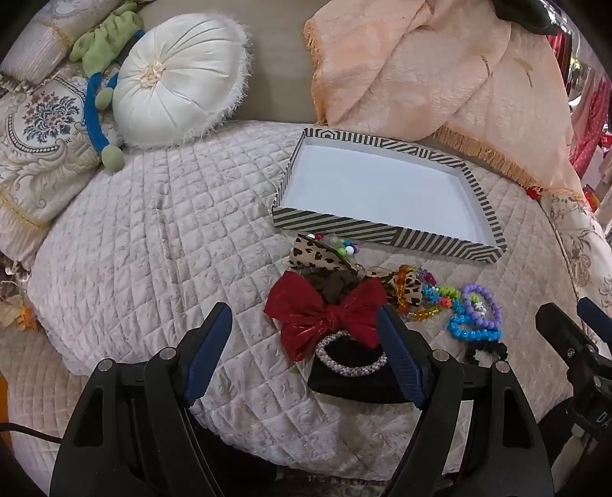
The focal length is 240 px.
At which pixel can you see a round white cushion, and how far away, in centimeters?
(180, 78), 34.4 centimeters

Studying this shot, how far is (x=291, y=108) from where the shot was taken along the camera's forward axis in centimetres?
51.4

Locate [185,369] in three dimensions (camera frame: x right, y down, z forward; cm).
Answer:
(-3.9, 4.0, 6.5)

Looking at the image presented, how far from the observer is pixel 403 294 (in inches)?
8.52

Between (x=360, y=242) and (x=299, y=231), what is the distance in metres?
0.08

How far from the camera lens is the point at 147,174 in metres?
0.37

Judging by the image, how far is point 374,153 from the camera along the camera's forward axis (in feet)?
1.33

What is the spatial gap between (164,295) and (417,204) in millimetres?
365

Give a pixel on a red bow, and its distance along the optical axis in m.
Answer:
[325, 315], 0.195 m

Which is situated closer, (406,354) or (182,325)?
(406,354)

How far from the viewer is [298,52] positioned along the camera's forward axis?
405 millimetres

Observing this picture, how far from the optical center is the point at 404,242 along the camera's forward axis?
0.878 ft

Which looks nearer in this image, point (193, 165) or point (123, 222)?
point (123, 222)

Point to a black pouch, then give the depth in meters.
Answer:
(352,379), 0.155 meters

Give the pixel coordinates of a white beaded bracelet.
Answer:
(350, 350)

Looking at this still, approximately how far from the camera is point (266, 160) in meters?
0.39

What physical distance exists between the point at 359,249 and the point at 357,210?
0.06 m

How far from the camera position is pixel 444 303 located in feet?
0.71

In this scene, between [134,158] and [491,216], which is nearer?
[491,216]

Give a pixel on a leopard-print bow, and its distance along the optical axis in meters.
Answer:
[310,252], 0.226 meters

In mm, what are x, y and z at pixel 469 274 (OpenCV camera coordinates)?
(221, 32, 255)

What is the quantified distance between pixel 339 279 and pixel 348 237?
0.08 meters
